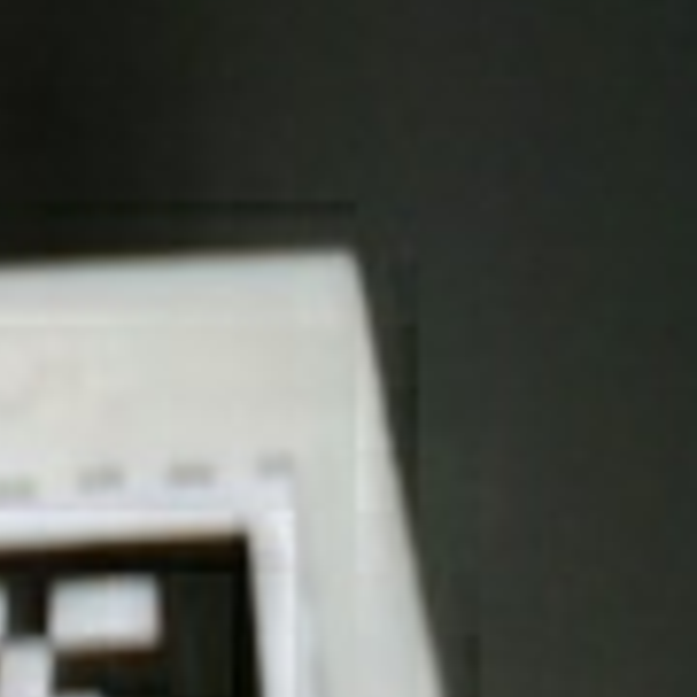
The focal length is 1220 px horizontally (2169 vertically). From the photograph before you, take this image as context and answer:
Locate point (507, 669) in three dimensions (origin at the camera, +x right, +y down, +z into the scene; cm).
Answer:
(2.0, 2.3, 15.8)

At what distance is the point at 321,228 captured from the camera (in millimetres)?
139

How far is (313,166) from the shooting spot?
0.450ft

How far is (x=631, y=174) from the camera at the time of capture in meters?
0.144

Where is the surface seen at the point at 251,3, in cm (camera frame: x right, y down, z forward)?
(-1.0, -2.1, 13.2)

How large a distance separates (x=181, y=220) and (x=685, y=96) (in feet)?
0.185

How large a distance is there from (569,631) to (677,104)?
39 millimetres

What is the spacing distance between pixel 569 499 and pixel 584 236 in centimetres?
1.9

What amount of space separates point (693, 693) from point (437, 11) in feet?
0.205

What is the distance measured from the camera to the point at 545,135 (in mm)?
141

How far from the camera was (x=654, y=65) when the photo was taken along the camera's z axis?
141 mm

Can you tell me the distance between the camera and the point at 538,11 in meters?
0.137

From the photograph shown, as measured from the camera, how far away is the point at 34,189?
0.436ft

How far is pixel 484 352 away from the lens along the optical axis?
14.6 cm

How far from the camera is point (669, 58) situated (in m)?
0.141

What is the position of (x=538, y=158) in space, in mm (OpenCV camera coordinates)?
(21, -12, 141)
